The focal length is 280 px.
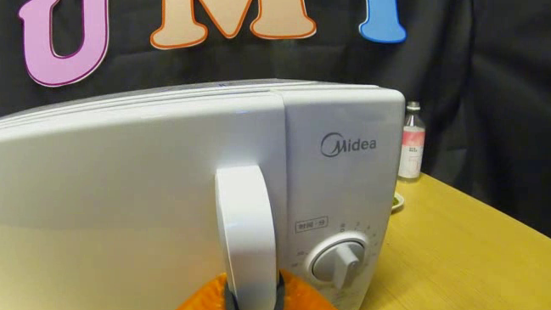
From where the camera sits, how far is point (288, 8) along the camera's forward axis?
1.642 ft

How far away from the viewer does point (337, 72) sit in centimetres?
57.7

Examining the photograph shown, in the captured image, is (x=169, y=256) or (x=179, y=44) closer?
(x=169, y=256)

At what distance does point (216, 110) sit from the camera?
0.11 meters

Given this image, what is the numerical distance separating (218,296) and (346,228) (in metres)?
0.08

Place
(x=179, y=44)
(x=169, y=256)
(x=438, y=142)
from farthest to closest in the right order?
(x=438, y=142), (x=179, y=44), (x=169, y=256)

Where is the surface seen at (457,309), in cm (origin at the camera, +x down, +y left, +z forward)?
(19.3, -20.9, 20.5)

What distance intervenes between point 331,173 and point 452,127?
2.643 ft

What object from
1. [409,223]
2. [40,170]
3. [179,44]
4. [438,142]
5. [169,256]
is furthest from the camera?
[438,142]

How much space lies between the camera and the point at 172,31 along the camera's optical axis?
467 mm

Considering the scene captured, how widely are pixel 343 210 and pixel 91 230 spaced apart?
13.4cm

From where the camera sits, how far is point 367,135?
13.0cm

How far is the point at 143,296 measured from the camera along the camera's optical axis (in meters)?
0.13

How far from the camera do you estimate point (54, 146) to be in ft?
0.31

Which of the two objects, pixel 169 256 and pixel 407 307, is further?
pixel 407 307

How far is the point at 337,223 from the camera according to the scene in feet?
0.47

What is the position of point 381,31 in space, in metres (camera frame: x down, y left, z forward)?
(-0.342, -0.264, 0.566)

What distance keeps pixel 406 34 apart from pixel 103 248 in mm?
764

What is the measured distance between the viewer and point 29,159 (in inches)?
3.60

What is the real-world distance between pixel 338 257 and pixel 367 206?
0.04m

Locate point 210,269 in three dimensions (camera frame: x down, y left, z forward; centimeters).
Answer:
(7.1, 3.4, 13.3)

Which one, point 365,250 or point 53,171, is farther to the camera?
point 365,250

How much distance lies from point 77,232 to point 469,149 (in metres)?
0.99
